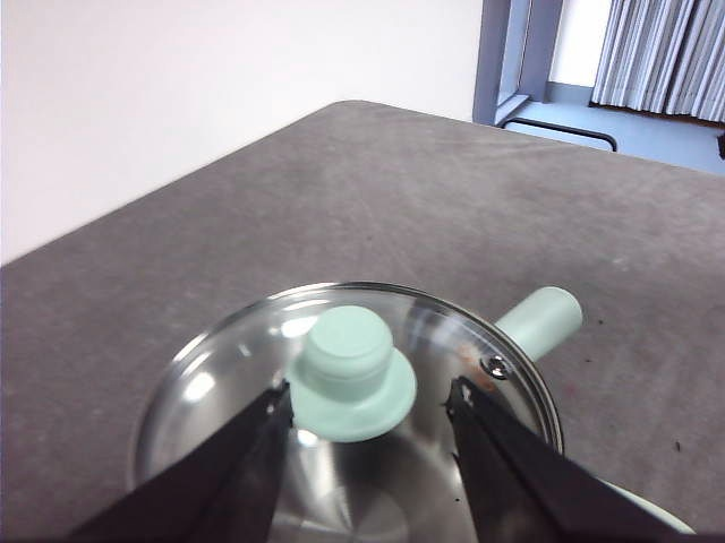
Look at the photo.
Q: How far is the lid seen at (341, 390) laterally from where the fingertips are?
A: Left 10 millimeters
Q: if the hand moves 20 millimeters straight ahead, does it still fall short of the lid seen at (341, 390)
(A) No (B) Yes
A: B
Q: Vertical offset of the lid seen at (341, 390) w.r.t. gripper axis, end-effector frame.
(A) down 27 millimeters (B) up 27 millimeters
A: A
